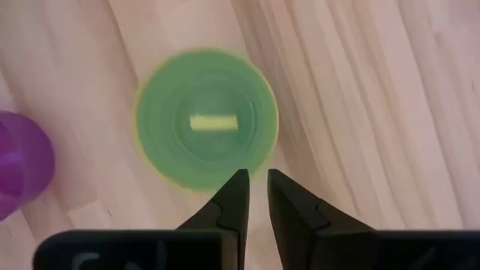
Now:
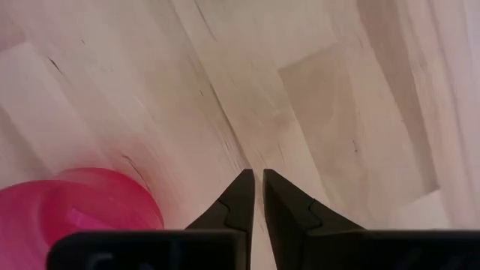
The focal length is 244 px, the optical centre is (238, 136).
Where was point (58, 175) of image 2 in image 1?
out of view
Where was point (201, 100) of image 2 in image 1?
hidden
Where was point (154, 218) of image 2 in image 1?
out of view
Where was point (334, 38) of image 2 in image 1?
hidden
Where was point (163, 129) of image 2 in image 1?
hidden
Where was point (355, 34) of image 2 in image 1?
hidden
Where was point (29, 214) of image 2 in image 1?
out of view
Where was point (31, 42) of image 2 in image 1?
[102, 200]
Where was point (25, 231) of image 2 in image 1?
out of view
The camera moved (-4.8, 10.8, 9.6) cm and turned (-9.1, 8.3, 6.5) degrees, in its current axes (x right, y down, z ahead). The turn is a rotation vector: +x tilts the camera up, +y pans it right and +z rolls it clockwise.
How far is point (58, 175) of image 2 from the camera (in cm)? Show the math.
In image 1: out of view, so can't triangulate
Estimated depth ≈ 17.6 cm
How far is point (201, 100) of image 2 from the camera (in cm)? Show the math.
In image 1: hidden, so can't triangulate
Estimated depth ≈ 17.2 cm
